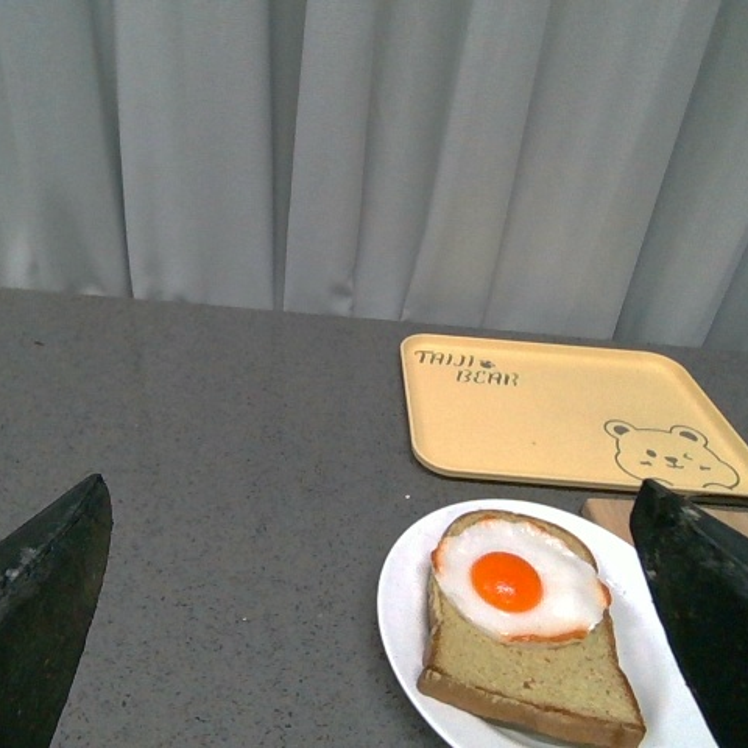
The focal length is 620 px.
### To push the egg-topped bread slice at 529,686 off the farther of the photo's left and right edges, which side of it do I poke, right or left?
right

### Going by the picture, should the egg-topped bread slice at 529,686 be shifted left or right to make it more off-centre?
right

